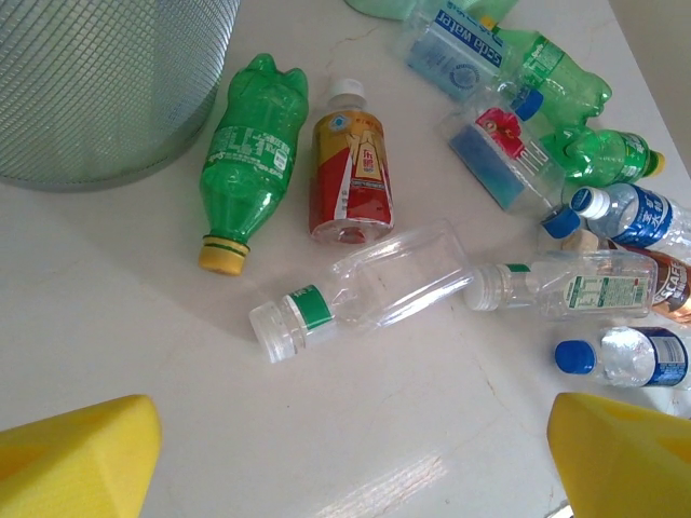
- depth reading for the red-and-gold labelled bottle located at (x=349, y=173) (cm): 30.7
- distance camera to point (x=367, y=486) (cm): 31.0
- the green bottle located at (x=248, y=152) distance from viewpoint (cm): 27.9
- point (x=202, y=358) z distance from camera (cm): 29.2
